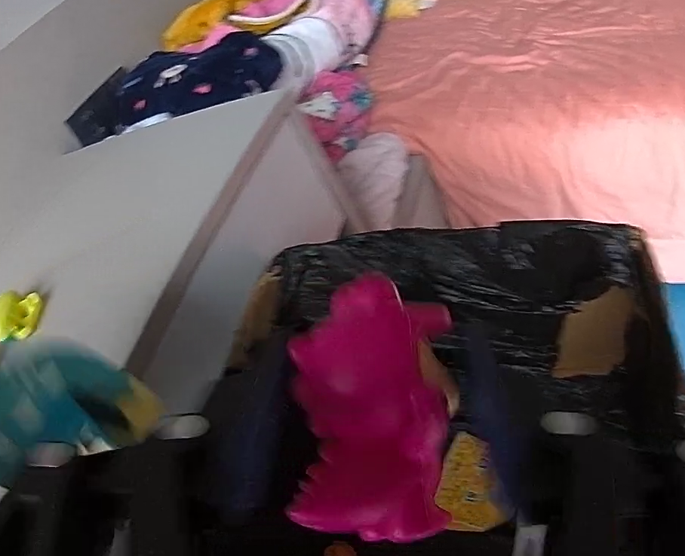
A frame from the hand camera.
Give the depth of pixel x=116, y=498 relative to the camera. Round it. ~0.07m
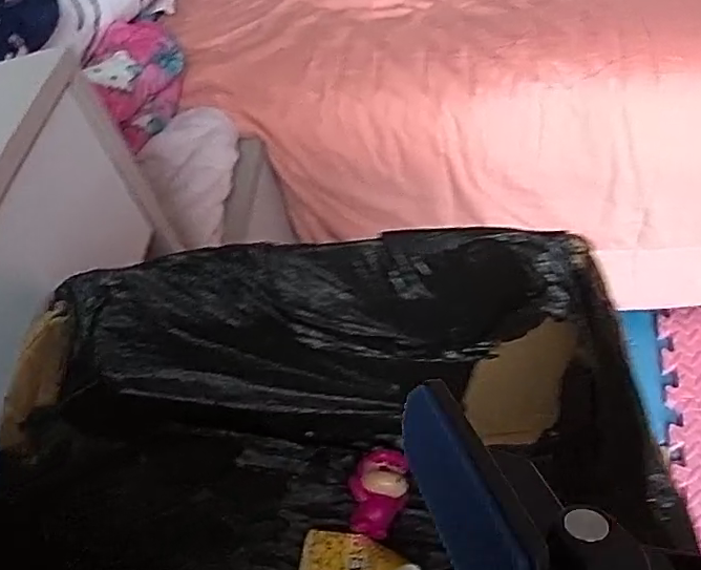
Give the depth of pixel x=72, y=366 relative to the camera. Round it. ~0.37m
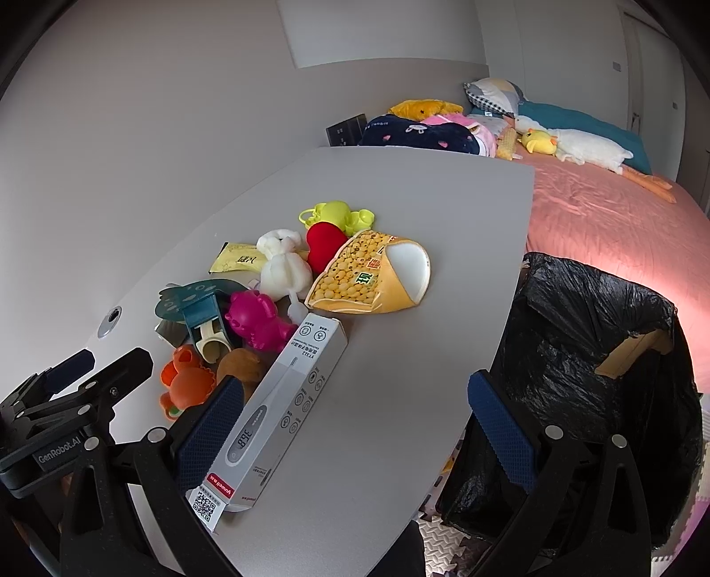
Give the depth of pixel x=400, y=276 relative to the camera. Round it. ~0.20m
